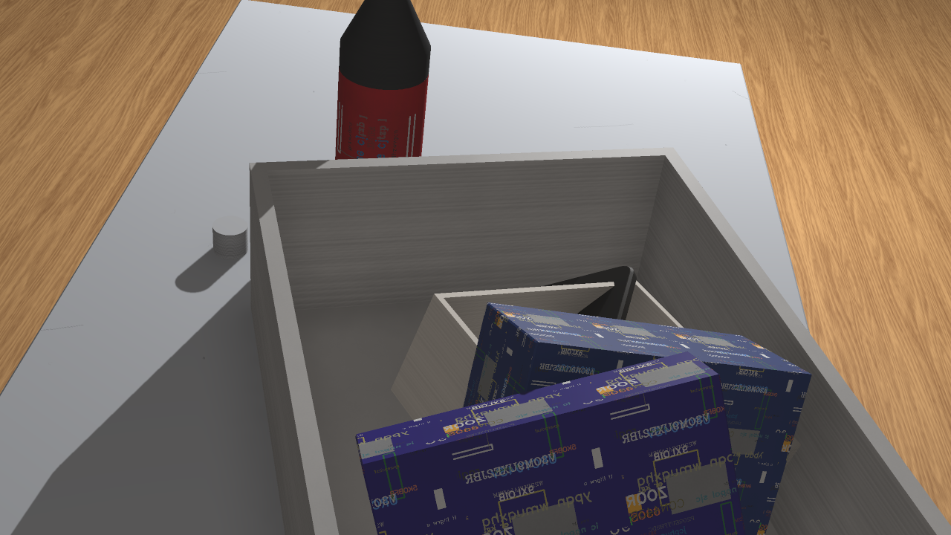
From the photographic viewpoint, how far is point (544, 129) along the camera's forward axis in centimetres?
108.6

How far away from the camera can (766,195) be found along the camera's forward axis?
1030mm

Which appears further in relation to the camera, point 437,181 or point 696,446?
point 437,181

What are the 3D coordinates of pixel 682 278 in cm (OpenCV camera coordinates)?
(14.4, 0.7, 80.9)

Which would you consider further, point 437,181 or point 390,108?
point 390,108

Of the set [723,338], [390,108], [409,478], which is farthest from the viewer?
[390,108]

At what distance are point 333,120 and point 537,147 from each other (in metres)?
0.187

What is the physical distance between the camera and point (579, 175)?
81.6 cm

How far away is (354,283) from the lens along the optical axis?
0.824 m

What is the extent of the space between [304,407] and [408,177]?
24.5cm

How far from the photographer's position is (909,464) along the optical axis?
1707 millimetres

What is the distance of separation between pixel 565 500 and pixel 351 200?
0.335 metres

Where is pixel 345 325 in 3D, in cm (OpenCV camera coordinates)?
(-9.1, 4.1, 81.8)

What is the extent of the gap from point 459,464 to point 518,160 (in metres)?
0.341

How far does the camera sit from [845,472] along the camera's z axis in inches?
24.60

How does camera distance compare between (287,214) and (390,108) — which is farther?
(390,108)

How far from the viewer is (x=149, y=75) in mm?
2427

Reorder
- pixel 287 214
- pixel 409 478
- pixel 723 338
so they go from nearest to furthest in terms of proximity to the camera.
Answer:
pixel 409 478
pixel 723 338
pixel 287 214

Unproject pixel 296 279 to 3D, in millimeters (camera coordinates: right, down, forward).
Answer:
(-124, 8, 809)

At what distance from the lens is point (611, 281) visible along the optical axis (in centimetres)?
73.4

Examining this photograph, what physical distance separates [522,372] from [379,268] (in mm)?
282

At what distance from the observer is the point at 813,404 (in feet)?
2.142

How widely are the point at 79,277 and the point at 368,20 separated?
27.8cm
